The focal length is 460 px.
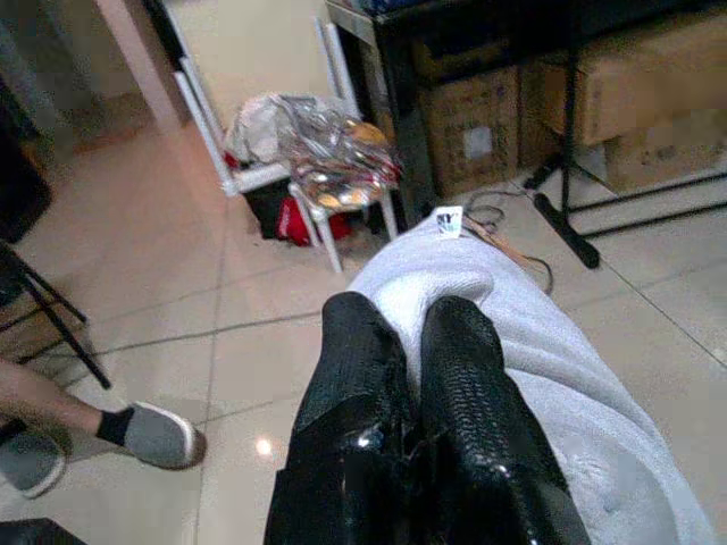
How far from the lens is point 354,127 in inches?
50.73

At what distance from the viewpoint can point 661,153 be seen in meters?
1.318

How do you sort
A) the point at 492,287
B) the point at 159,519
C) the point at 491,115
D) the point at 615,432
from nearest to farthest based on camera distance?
the point at 615,432 < the point at 492,287 < the point at 159,519 < the point at 491,115

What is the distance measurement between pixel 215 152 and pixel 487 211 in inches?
34.76

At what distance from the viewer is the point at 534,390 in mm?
87

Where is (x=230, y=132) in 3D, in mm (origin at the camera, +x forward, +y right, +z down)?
(1540, -451, -451)

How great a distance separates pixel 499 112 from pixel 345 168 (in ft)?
1.883

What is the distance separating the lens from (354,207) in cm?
124.3

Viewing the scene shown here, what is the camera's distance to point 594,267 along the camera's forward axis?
118.1 cm

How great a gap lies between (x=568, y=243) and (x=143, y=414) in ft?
3.823

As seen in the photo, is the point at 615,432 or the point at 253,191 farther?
the point at 253,191

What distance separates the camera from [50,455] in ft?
3.728

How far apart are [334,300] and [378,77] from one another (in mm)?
1148

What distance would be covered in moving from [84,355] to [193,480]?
0.525 meters

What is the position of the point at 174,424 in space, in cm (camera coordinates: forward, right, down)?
(104.1, -43.1, 35.6)

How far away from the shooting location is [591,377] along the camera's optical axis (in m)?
0.102

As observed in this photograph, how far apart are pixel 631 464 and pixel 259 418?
110.7 cm

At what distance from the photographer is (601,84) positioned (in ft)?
3.868

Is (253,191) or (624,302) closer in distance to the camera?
(624,302)

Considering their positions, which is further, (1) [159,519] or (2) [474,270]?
(1) [159,519]

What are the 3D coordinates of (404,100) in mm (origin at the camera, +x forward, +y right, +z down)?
(1119, 97, -405)

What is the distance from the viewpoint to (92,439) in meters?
1.182

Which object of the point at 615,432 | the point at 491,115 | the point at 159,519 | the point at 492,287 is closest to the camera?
the point at 615,432
